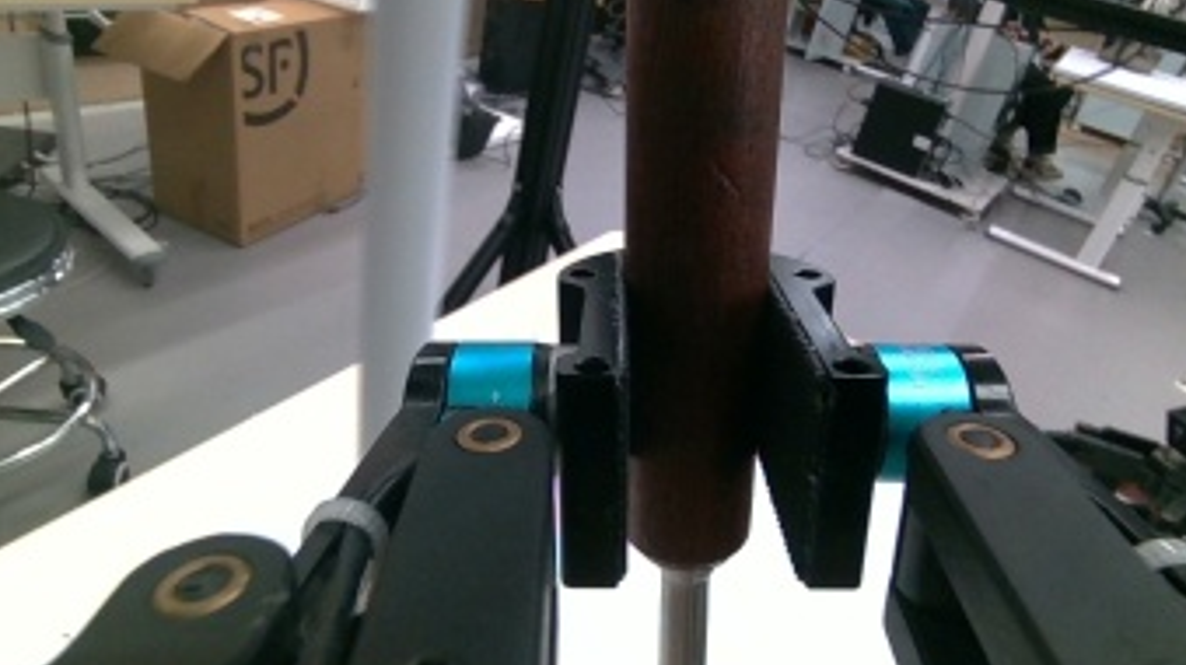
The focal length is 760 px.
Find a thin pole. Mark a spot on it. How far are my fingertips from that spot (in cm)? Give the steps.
Where the fingertips would meet: at (680, 333), depth ≈ 11.4 cm
Thin pole: at (414, 127), depth ≈ 16.0 cm
Ahead = object depth − fingertip depth = 16.0 − 11.4 = 4.6 cm
Right of the fingertips ≈ -5.2 cm
Down from the fingertips ≈ -4.0 cm
Straight-line distance = √(ahead² + right² + down²) = √(4.6² + (-5.2)² + (-4.0)²) = 8.0 cm
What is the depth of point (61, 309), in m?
1.56
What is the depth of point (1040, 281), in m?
2.74
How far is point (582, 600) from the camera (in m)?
0.48
